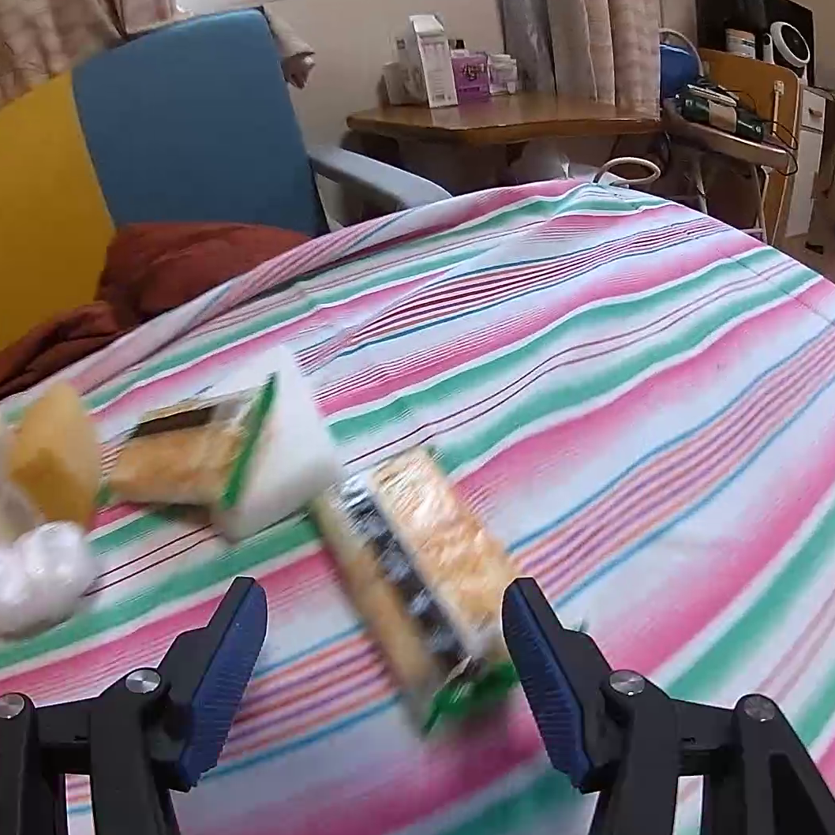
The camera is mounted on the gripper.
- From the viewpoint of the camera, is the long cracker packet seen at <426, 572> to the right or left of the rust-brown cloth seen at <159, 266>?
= right
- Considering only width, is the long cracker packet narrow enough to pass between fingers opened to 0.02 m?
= No
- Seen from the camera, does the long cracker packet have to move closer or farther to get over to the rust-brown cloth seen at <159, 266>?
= farther
